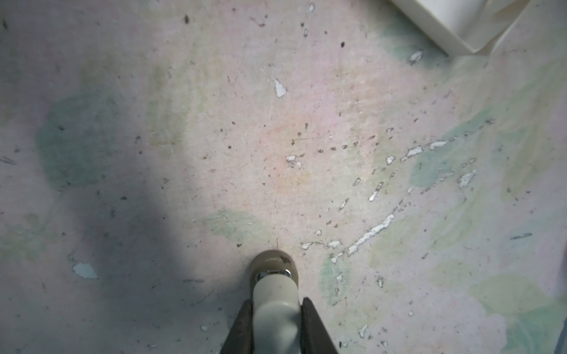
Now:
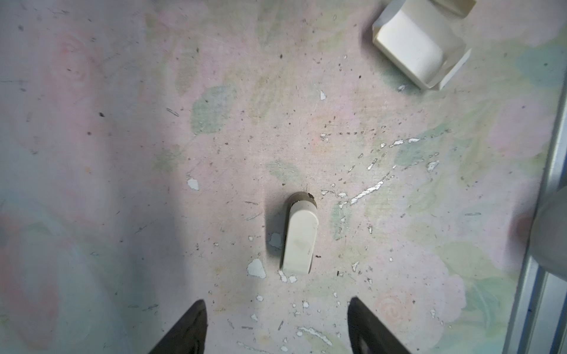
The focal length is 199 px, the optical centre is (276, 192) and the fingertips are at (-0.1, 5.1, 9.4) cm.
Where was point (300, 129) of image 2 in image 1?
[251, 154]
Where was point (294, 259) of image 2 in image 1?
out of view
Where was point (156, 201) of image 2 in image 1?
[28, 308]
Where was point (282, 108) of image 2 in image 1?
[210, 121]
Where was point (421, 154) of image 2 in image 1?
[450, 164]
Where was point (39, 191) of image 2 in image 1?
out of view
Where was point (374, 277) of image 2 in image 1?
[389, 338]
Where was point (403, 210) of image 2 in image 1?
[425, 249]
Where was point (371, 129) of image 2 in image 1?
[369, 136]
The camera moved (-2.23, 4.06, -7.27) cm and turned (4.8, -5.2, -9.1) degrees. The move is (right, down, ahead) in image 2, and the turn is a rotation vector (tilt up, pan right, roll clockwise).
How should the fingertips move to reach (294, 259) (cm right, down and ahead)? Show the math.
In image 1: out of view, so can't triangulate
Depth ≈ 16.0 cm
Right of the camera ≈ 1.5 cm
Down from the camera ≈ 5.0 cm
Offset = (right, down, depth) − fingertips = (1.5, 5.0, 16.0) − (-0.1, 5.1, 9.4) = (1.6, -0.1, 6.6) cm
Between the fingers? no
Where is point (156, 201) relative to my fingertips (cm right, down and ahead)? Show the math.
In image 1: (28, 308)
Lens distortion: small
Corrected for the turn = (28, 308) rotated by (-4.8, 5.2, 9.1) degrees = (46, 280)
Shift in x = 46 − 156 = -110 px
Pixels from centre = 46 − 276 = -230 px
Depth = (focal length × move right − pixels from centre × move ahead) / shift = (199 × (-2.23) − (-230) × (-7.27)) / (-110) = (-443.77 − 1672.1) / (-110) = -2115.87 / (-110) = 19.2 cm
Right of the camera = (x − centre x) × depth / focal length = (156 − 276) × 19.2 / 199 = -11.6 cm
Down from the camera = (y − centre y) × depth / focal length = (201 − 192) × 19.2 / 199 = 0.9 cm
Offset = (right, down, depth) − fingertips = (-11.6, 0.9, 19.2) − (-0.1, 5.1, 9.4) = (-11.5, -4.2, 9.8) cm
Between the fingers? no
